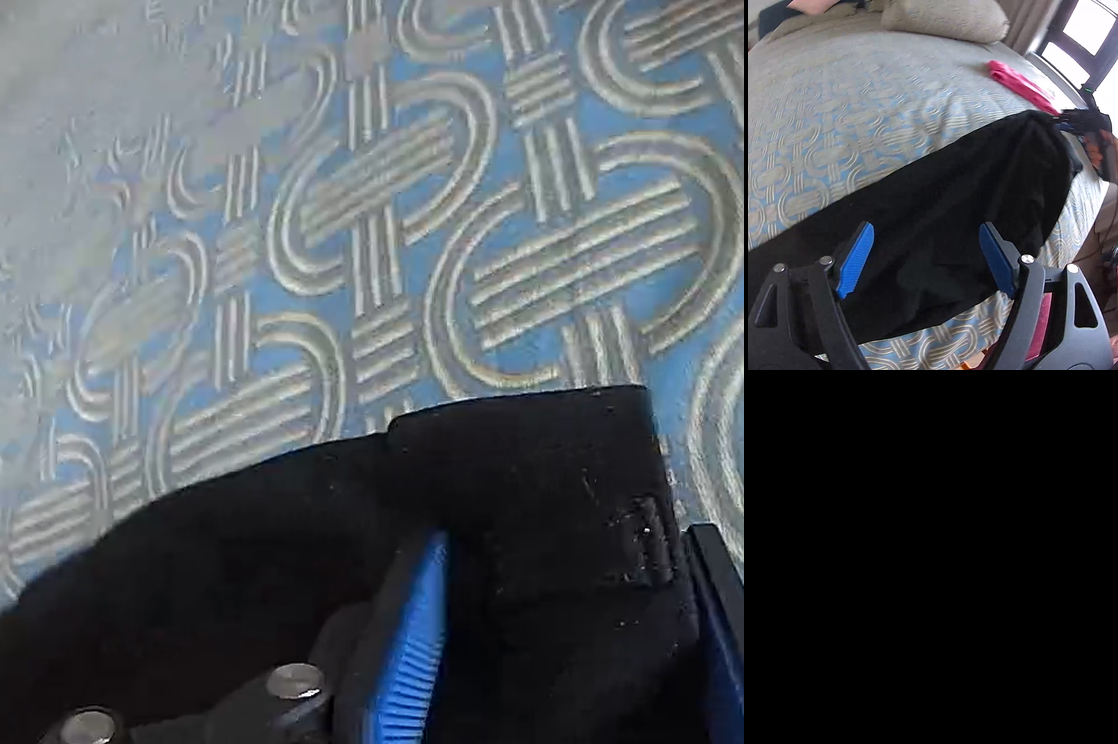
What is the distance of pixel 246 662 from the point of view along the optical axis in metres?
0.15

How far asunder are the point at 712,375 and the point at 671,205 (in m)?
0.04

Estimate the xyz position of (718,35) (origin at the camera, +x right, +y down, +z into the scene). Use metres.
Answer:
(0.089, -0.093, 0.163)

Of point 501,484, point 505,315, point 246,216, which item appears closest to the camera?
point 501,484

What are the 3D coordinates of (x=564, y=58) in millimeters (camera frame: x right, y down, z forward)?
(52, -91, 188)

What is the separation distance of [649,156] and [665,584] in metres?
0.11

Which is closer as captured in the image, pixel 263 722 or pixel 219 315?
pixel 263 722

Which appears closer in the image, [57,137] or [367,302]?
[367,302]

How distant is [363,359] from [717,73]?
0.12 metres

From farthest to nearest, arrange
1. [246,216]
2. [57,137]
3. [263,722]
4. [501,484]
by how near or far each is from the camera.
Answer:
[57,137] → [246,216] → [501,484] → [263,722]

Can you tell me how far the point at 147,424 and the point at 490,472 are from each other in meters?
0.15

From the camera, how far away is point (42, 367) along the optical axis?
288mm

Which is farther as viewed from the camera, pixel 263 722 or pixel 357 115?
pixel 357 115

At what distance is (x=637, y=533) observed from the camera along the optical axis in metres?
0.10

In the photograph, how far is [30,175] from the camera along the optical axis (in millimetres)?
370

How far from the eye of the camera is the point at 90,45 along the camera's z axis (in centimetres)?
40.0

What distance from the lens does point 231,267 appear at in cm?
23.2

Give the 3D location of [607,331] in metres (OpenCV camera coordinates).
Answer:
(0.053, -0.009, 0.155)

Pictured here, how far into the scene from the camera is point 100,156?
0.33 metres

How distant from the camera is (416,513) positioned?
0.419 ft

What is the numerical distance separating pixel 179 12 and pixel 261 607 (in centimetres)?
31.7

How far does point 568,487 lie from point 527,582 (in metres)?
0.02

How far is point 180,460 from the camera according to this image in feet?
0.71
